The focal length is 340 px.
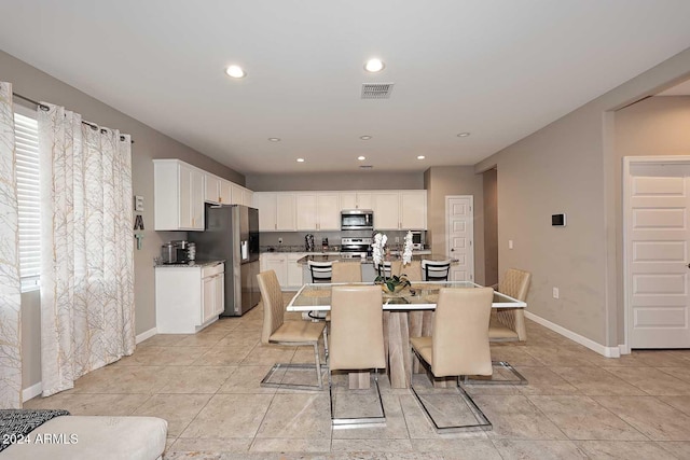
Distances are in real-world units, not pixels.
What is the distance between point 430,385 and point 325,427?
3.40 feet

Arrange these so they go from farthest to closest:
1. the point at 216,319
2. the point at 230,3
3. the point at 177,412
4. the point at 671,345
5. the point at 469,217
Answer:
1. the point at 469,217
2. the point at 216,319
3. the point at 671,345
4. the point at 177,412
5. the point at 230,3

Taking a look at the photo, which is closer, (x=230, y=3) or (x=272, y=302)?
(x=230, y=3)

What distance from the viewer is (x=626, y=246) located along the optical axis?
3.50 m

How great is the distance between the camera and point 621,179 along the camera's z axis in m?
3.52

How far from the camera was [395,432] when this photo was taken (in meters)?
2.19

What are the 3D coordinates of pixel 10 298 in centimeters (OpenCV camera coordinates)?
(-235, 48, 236)

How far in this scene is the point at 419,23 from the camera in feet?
7.11

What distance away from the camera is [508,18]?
2.13 meters

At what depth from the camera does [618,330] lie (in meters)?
3.51

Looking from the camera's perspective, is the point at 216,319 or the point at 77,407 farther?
the point at 216,319

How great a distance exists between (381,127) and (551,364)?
3.23 metres

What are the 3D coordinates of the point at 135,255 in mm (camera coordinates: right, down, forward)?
(-2464, 304, 3951)

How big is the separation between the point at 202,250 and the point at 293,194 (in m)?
2.76

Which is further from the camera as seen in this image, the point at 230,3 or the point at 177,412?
the point at 177,412

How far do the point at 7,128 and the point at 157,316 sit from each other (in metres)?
2.73

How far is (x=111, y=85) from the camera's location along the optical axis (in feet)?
10.0

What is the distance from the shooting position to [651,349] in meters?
3.57

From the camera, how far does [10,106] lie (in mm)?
2391

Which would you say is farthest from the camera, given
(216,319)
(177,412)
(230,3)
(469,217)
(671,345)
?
(469,217)

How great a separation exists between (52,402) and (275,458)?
199 cm

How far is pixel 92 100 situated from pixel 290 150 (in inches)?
106

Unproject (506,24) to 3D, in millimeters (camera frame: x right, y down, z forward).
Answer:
(1047, -1338, 2186)
